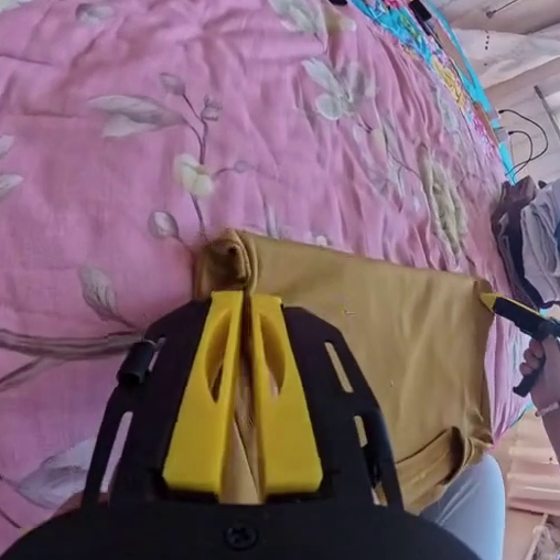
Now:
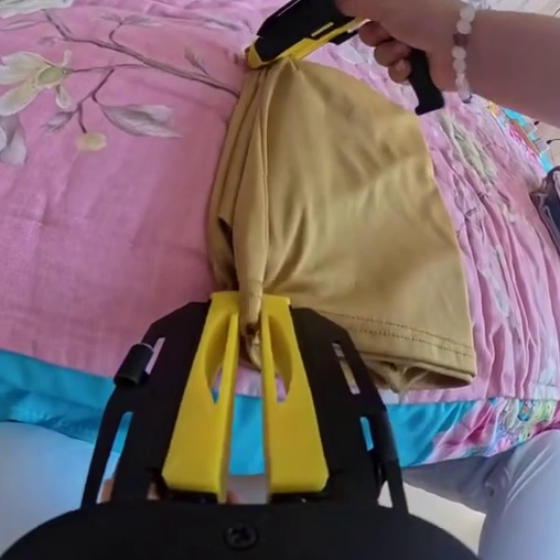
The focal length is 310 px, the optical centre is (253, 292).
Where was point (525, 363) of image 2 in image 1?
hidden
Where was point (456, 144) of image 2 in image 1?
[435, 207]
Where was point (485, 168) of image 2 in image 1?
[459, 225]
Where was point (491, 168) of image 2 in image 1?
[463, 220]
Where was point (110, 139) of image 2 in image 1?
hidden
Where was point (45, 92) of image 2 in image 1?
out of view
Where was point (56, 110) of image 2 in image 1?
out of view
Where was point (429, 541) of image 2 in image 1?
on the gripper
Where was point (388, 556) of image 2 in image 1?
on the gripper
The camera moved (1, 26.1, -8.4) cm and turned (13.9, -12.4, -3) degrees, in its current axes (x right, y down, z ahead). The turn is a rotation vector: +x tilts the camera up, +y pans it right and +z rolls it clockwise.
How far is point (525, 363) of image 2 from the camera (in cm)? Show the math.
Match in image 1: hidden, so can't triangulate
Estimated depth ≈ 32.3 cm
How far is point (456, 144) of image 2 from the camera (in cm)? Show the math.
Match in image 1: (435, 207)
Lens distortion: too large to triangulate
Estimated depth ≈ 47.6 cm
